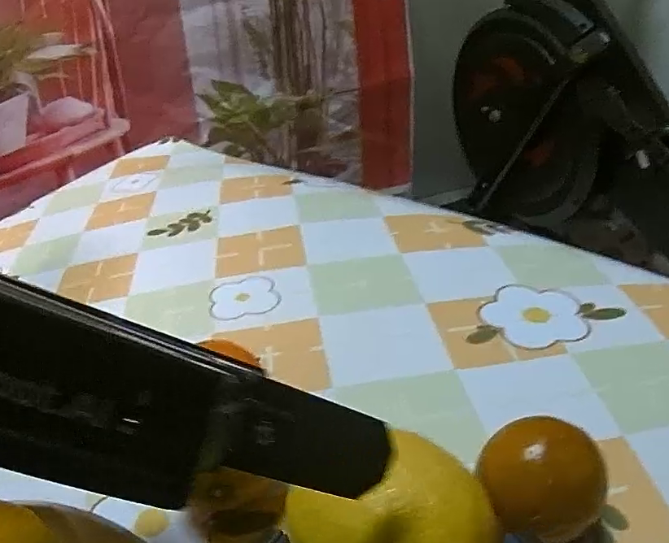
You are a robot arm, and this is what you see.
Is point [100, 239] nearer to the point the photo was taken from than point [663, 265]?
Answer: Yep
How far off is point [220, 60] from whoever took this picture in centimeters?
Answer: 94.0 cm
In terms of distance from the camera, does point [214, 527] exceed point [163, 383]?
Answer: Yep
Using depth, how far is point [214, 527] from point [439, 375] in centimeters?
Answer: 11.8 cm
